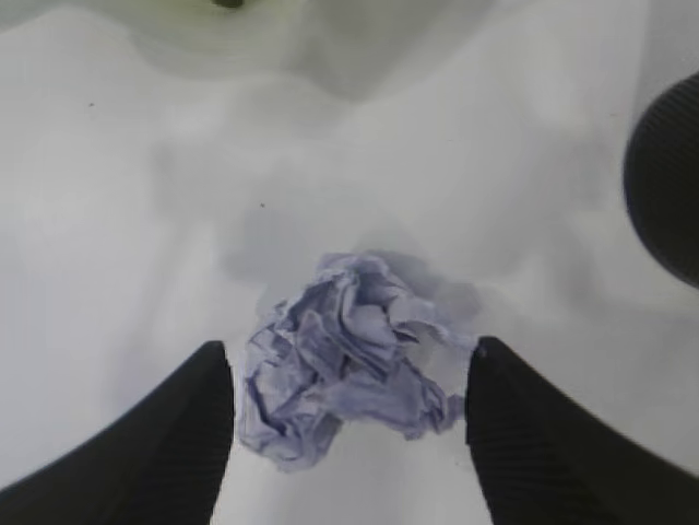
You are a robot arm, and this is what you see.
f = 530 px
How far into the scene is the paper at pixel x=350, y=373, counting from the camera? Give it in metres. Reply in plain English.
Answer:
It's 0.139 metres away.
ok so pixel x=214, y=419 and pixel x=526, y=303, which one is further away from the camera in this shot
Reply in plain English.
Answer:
Farther: pixel x=526, y=303
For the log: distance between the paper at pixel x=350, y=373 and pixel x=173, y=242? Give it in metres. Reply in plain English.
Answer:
It's about 0.087 metres.
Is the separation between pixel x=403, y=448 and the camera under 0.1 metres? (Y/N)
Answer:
N
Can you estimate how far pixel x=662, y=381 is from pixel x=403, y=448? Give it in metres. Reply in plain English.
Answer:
I get 0.094 metres.
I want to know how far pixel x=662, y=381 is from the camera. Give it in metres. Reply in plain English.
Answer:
About 0.190 metres from the camera.
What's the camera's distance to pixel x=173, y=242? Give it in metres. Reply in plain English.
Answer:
I'd estimate 0.190 metres.
